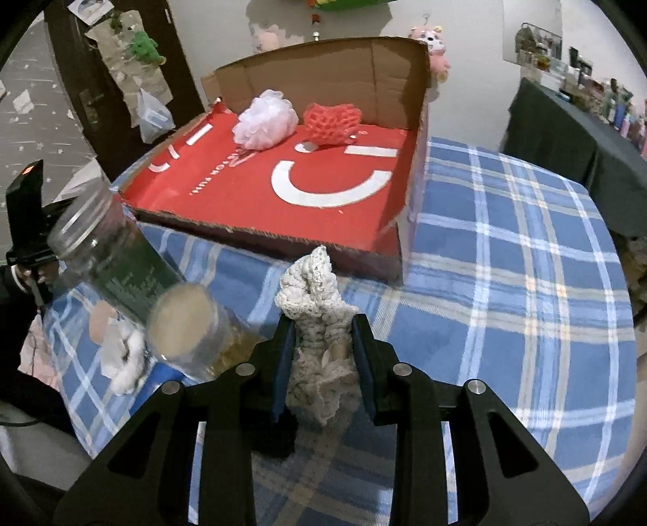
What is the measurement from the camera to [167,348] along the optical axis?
8.5 cm

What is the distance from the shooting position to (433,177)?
241 mm

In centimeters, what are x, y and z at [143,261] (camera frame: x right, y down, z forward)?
(-11.8, 0.2, 13.5)

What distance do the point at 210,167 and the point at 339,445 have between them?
377 mm

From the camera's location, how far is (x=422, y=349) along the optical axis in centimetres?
14.0

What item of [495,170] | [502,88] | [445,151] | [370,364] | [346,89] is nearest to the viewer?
[370,364]

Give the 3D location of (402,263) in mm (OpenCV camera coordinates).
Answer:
(49, 3, 143)

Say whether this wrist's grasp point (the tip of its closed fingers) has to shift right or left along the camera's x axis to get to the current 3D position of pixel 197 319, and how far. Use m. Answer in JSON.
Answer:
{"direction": "left", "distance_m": 0.052}

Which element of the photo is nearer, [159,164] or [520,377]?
[520,377]

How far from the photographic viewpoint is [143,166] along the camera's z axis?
0.28 m

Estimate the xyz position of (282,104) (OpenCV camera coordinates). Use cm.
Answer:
(-5.4, -21.0, 29.2)

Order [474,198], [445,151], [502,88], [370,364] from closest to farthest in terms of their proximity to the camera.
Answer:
[370,364] → [474,198] → [445,151] → [502,88]

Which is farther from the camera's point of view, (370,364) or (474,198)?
(474,198)

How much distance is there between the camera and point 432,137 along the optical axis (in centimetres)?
29.8

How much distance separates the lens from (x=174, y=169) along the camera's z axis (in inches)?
12.51

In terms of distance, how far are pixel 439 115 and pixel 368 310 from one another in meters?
1.17

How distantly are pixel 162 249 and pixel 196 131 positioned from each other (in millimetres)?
235

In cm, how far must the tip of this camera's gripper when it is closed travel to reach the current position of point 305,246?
5.4

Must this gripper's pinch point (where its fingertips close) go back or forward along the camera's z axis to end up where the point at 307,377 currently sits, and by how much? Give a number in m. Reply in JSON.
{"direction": "back", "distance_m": 0.031}

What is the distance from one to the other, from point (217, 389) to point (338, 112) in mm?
302

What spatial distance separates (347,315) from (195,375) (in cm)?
7.7

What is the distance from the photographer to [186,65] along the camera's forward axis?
42.59 inches

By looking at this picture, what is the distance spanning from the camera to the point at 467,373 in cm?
12.3

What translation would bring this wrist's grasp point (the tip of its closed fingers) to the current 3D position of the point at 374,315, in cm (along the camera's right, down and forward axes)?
(3.4, 0.1, 3.0)

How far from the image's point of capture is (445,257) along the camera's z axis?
17.8 centimetres

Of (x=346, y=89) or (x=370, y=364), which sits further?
(x=346, y=89)

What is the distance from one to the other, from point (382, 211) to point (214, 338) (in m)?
0.17
